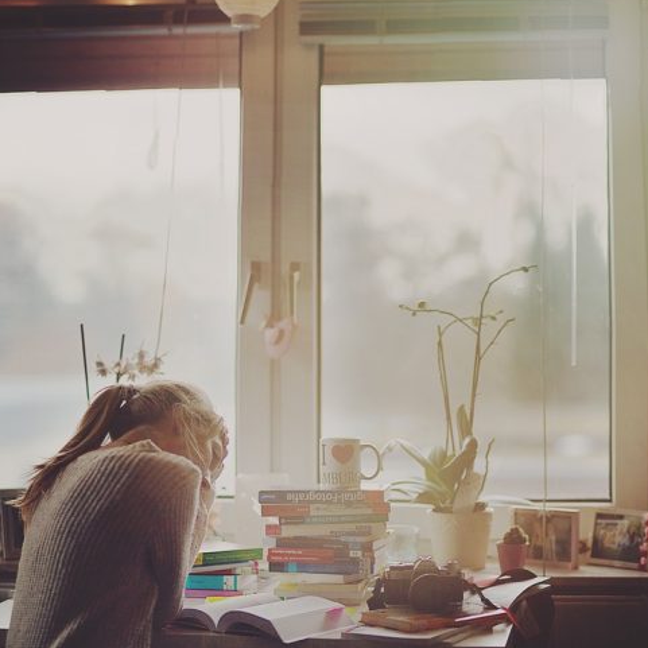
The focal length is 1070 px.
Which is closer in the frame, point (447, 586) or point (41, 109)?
point (447, 586)

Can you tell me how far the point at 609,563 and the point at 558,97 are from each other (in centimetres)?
122

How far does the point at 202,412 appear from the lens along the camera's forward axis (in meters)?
2.15

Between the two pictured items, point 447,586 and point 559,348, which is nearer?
point 447,586

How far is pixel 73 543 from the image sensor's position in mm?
1771

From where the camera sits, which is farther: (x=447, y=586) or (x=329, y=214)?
(x=329, y=214)

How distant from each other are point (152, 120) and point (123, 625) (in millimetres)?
1615

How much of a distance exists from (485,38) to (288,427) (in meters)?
1.18

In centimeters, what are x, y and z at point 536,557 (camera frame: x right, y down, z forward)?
(53, 58, 272)

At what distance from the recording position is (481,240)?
9.49 feet

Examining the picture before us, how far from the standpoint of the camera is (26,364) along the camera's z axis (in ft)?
9.77

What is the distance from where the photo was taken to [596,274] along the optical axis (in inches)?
113

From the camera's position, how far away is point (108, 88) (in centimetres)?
298

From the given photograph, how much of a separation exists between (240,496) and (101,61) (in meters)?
1.27

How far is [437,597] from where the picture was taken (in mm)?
2031

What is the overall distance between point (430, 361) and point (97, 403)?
114cm

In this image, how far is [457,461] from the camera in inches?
102

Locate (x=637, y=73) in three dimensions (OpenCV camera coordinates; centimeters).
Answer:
(84, -67, 287)

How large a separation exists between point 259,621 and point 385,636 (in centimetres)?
23

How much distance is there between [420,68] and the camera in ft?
9.62

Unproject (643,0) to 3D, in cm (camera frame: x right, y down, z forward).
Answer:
(85, -86, 288)
